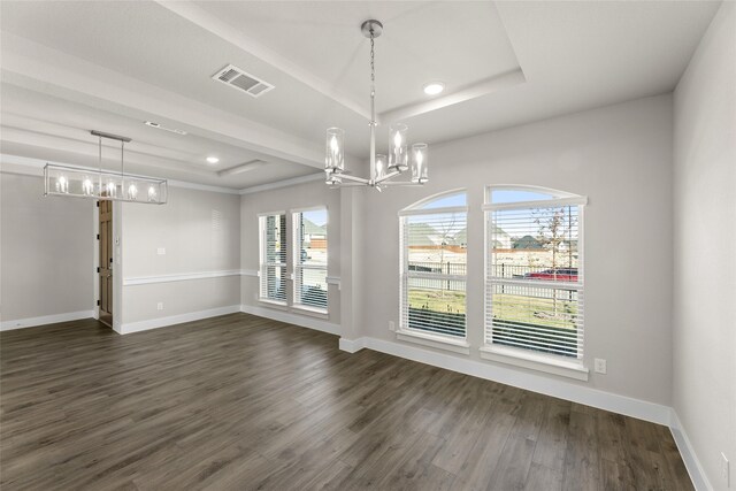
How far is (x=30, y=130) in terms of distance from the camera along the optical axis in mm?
3572

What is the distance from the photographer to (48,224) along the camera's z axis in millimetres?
6086

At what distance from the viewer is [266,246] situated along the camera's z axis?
21.9 feet

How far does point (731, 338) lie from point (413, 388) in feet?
8.03

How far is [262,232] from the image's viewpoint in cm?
667

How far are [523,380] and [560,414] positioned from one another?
50 cm

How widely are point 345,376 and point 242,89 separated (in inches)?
120

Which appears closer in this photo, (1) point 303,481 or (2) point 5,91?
(1) point 303,481

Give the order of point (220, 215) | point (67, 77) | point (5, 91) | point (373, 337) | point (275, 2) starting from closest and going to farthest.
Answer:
1. point (275, 2)
2. point (67, 77)
3. point (5, 91)
4. point (373, 337)
5. point (220, 215)

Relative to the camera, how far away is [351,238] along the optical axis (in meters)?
4.49

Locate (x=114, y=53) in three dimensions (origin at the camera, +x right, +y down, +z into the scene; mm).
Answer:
(-1668, -1263, 2096)

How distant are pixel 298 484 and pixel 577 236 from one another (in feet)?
10.1

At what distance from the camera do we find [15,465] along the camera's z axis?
2.17 meters

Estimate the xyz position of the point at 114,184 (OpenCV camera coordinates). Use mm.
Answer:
(-3254, -782, 4090)

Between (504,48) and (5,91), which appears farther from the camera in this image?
(5,91)

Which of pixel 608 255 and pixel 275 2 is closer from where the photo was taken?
pixel 275 2

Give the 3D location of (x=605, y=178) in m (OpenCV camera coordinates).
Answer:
(2.14, -0.60, 2.87)

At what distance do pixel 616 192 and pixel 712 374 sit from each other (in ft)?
5.24

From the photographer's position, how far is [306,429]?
102 inches

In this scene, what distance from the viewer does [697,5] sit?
167 cm

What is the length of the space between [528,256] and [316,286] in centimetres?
360

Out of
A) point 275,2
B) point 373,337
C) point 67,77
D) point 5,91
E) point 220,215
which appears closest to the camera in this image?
point 275,2

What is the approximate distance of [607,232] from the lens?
286cm
